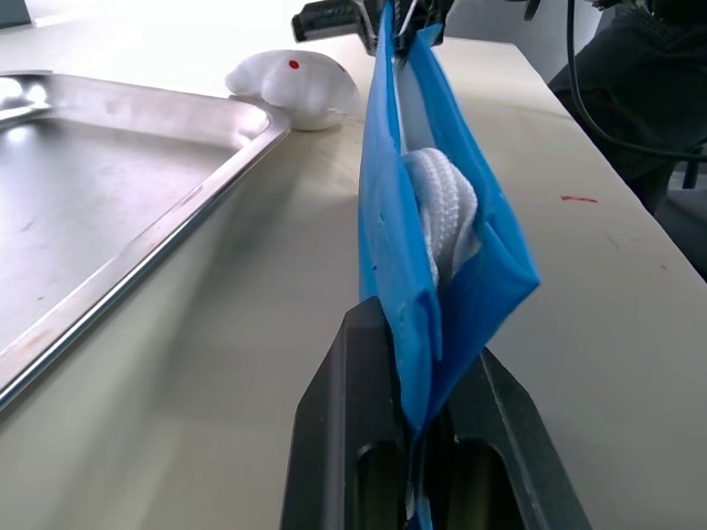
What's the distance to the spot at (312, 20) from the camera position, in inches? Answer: 9 in
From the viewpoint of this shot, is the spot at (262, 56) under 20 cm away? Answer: no
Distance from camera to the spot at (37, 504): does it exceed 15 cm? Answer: no
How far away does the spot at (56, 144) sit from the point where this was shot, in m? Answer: 0.27 m
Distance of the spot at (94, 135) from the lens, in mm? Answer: 281 mm
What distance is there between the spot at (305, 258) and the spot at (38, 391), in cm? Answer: 10 cm
